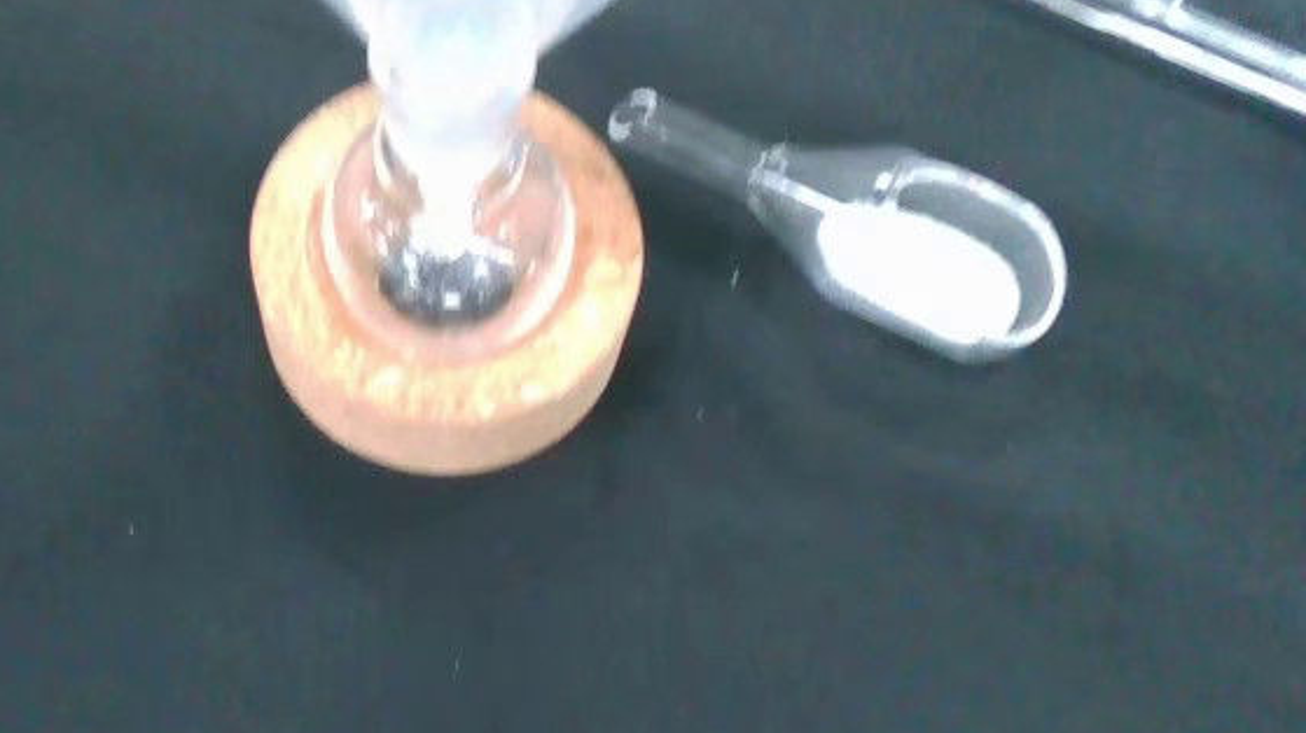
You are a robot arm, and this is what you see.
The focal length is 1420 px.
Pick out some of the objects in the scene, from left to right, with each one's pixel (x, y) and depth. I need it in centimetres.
- round cork ring: [388, 409]; 27.4 cm
- clear scoop: [949, 260]; 32.2 cm

